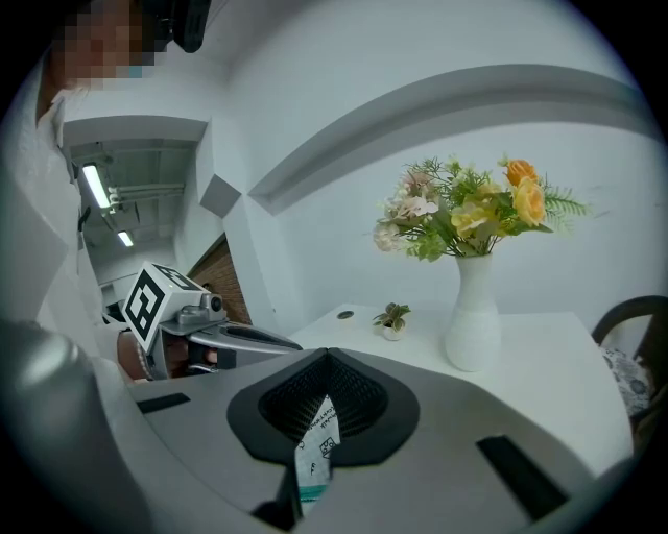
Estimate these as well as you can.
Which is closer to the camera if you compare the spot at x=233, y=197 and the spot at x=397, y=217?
The spot at x=397, y=217
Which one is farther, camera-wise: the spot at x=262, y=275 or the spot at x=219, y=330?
The spot at x=262, y=275
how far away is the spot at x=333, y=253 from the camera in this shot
30.2 in
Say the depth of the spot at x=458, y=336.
8.0 in
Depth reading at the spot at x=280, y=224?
36.2 in
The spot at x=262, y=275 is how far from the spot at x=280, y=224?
12.9 in
